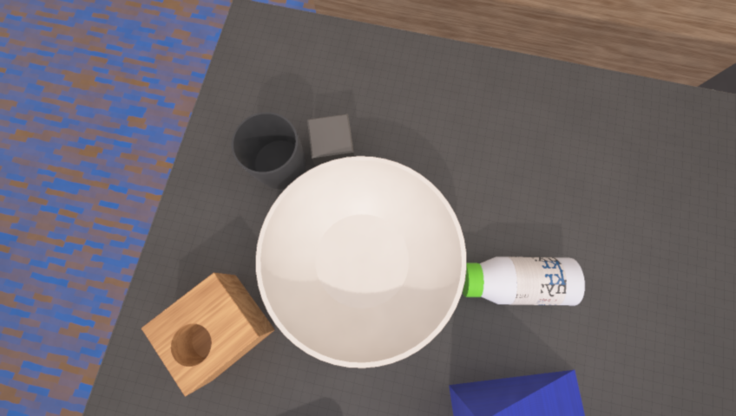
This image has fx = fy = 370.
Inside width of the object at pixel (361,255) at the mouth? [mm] 168
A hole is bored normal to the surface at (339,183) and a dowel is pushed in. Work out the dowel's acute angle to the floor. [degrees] 40
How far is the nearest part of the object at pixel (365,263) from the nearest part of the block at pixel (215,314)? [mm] 16
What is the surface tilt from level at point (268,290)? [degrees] 71
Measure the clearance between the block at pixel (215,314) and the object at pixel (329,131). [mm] 130
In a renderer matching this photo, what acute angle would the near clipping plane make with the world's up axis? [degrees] 77
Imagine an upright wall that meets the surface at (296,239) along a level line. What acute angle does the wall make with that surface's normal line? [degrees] 43
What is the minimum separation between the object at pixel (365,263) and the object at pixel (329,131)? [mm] 12
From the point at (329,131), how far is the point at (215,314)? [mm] 187
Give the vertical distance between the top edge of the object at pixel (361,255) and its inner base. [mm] 47
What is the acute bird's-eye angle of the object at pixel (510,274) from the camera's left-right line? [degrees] 1
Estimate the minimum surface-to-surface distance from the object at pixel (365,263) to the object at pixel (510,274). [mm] 11
